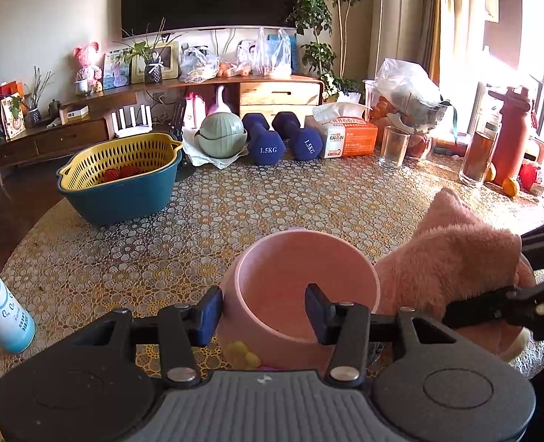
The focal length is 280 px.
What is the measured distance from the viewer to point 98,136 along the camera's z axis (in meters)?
1.46

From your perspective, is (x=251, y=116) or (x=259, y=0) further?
(x=259, y=0)

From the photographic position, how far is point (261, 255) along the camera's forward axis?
6.67 inches

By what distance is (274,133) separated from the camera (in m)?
0.48

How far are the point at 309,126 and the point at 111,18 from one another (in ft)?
6.01

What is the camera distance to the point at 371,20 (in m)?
1.49

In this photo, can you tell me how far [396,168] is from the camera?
0.53 meters

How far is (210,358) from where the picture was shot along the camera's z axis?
0.681 ft

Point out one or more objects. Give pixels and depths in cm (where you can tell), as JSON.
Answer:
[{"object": "towel", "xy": [452, 261], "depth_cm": 13.7}, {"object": "yellow colander", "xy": [118, 197], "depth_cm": 29.9}, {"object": "pink bowl", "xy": [304, 272], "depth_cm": 18.4}, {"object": "tissue pack", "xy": [348, 138], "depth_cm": 52.2}, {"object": "glass", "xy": [393, 147]}]

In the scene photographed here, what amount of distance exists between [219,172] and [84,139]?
5.008ft

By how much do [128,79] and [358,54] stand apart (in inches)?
63.53

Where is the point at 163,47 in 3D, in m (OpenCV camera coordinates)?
(-0.714, -1.170, 1.496)

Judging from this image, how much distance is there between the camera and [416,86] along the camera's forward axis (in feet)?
1.57

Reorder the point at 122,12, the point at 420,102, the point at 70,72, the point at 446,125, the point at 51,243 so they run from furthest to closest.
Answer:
the point at 70,72 > the point at 122,12 > the point at 446,125 > the point at 420,102 > the point at 51,243

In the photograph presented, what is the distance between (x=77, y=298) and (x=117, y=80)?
1886mm

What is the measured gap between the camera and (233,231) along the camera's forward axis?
0.34 m

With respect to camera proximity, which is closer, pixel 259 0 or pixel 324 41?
pixel 259 0

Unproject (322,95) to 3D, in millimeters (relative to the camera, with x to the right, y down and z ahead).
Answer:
(329, -809, 1655)
